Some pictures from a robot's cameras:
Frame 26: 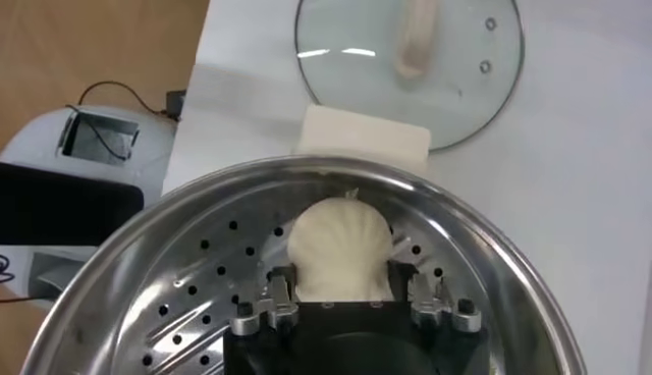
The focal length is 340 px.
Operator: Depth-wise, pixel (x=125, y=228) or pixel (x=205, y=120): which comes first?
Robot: pixel (x=125, y=228)
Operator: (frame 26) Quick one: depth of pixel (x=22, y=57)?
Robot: 45.2 inches
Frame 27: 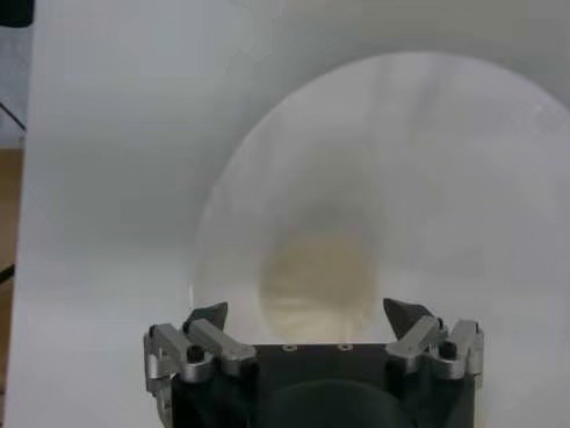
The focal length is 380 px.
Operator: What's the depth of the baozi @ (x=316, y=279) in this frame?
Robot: 10.5 inches
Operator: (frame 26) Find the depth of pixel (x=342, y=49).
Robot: 16.2 inches
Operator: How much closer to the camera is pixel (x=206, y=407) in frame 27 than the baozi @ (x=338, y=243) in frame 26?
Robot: 3.8 inches
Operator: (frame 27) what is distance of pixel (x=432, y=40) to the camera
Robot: 10.7 inches
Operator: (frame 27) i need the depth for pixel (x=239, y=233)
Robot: 10.2 inches
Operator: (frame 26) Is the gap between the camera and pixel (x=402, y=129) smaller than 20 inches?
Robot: yes
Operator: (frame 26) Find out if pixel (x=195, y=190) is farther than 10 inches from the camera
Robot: no
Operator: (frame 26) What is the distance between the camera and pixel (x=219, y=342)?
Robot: 9.5 inches
